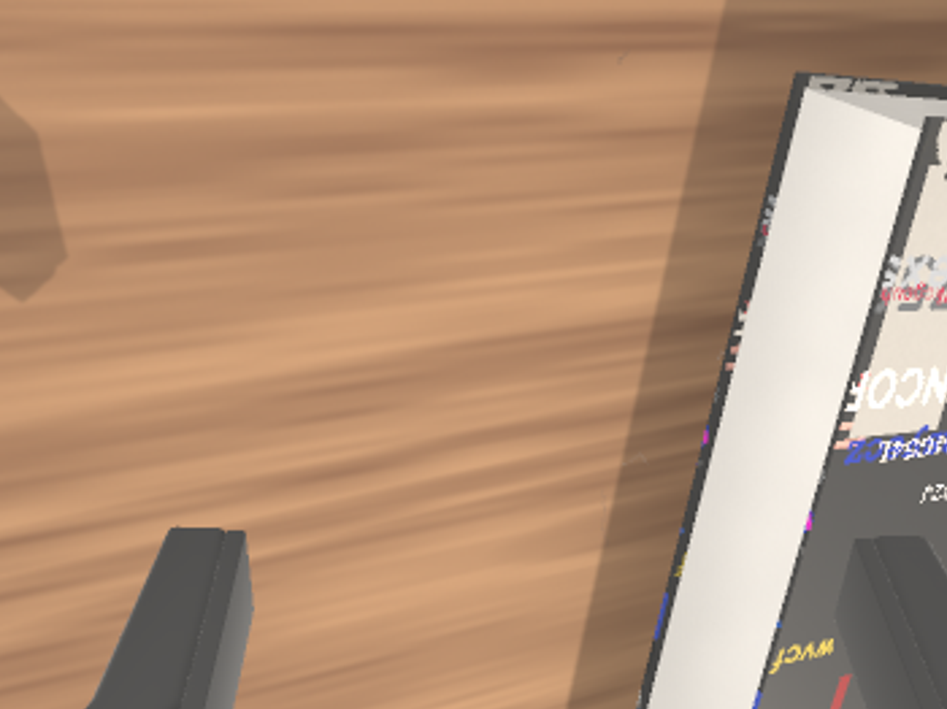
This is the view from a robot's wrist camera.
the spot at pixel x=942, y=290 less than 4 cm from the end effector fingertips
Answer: No.
